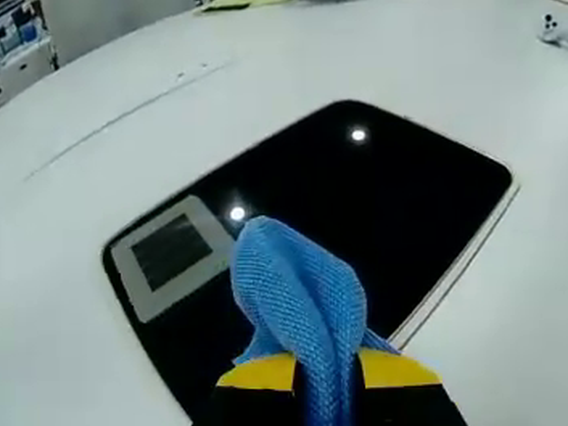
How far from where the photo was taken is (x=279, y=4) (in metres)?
0.680

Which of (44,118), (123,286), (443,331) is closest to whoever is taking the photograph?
(443,331)

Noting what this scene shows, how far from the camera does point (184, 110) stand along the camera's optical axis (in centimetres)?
32.4

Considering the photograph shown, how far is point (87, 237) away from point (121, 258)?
51mm

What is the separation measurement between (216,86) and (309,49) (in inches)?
5.33

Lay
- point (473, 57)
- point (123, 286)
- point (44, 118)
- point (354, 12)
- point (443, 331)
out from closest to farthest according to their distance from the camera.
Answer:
point (443, 331), point (123, 286), point (473, 57), point (44, 118), point (354, 12)

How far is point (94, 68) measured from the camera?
1.900 feet

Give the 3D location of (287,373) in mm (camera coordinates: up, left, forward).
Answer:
(-46, 0, 90)

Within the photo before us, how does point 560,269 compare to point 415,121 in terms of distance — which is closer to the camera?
point 560,269

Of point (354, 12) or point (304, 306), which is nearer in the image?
point (304, 306)

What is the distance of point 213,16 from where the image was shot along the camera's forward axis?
685 mm

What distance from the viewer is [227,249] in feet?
0.588

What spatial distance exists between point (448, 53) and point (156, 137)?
0.340m

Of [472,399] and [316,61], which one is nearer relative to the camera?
[472,399]

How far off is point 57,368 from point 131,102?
32.3cm

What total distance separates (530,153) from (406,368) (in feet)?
0.670

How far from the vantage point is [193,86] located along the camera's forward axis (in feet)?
1.206

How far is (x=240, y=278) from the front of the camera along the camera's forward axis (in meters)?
0.134

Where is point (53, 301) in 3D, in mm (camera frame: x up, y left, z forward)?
(-57, 150, 178)

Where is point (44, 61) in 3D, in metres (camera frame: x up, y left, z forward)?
(1.056, 1.773, 1.829)

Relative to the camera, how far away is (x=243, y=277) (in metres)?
0.132

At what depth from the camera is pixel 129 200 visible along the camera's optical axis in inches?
9.19

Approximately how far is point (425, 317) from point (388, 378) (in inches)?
2.61
